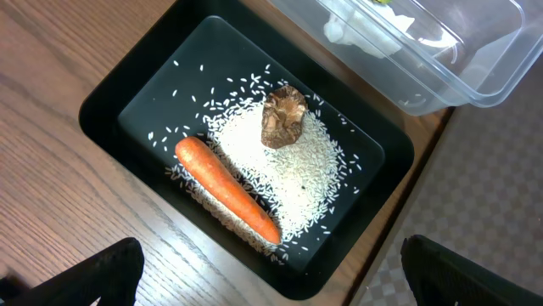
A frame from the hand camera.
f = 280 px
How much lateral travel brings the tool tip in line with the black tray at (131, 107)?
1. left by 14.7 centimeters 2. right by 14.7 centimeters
1.
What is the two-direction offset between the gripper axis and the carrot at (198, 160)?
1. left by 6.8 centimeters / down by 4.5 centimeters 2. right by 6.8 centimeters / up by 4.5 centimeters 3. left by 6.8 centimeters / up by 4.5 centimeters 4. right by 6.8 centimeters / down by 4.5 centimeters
1.
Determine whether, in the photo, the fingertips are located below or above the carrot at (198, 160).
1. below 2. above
1.
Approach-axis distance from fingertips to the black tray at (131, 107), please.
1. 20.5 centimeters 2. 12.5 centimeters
1.
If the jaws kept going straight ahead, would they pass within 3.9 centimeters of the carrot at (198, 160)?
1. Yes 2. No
2.
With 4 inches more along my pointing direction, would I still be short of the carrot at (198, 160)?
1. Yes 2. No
1.
